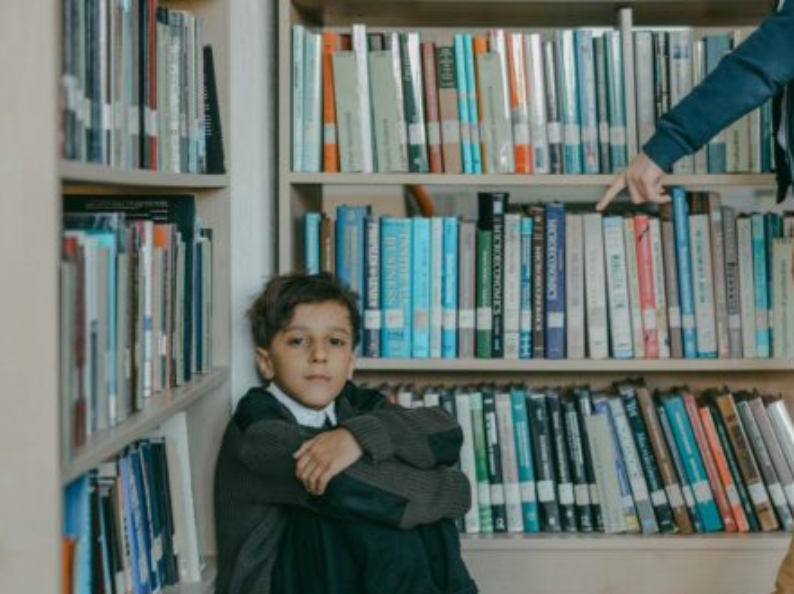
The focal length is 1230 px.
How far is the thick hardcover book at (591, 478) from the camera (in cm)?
235.0
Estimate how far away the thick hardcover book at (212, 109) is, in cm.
209.8
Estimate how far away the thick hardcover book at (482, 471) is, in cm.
232.6
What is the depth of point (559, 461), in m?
2.338
